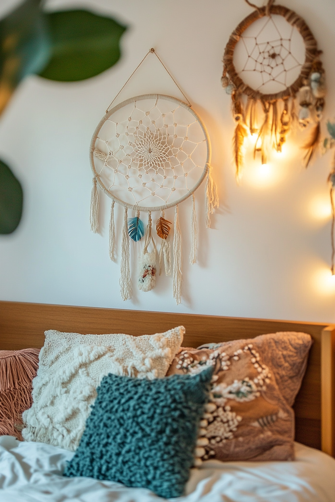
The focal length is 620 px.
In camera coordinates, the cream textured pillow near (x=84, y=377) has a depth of 5.9 feet.
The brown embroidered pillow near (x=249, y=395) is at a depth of 5.5 feet.
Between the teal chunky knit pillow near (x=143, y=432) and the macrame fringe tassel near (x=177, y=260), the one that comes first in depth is the teal chunky knit pillow.
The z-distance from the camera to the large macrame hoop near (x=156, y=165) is 6.8 feet.
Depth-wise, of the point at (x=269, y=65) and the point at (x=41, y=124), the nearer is the point at (x=269, y=65).
